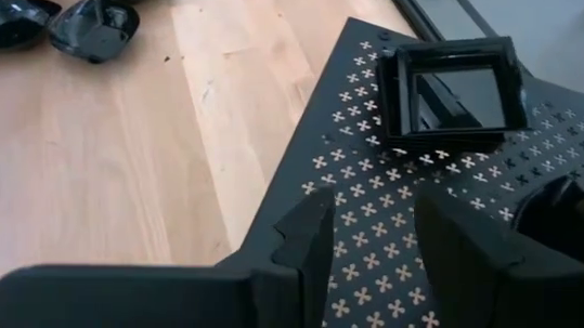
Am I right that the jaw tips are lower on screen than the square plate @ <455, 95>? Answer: Yes.
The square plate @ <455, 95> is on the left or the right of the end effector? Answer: For the square plate @ <455, 95>, it's right.
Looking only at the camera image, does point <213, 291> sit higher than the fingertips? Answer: No.
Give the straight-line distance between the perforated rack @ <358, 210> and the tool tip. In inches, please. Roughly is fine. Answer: About 3 inches.
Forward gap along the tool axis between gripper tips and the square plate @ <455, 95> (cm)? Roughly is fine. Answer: 9 centimeters or so.
